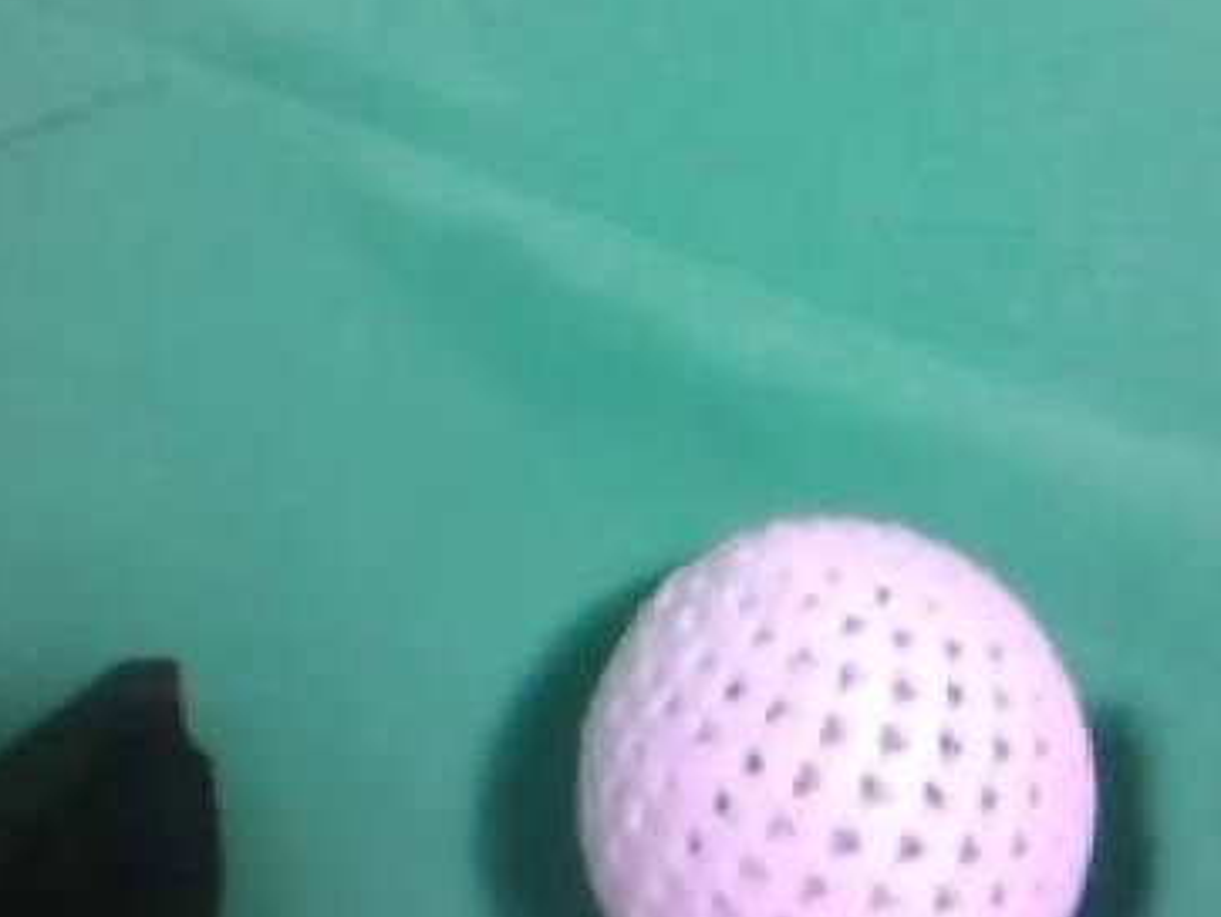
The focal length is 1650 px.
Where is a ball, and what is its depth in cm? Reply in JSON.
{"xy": [838, 793], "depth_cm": 12.2}
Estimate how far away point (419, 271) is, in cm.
16.9
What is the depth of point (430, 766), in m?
0.169
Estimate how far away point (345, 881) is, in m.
0.170
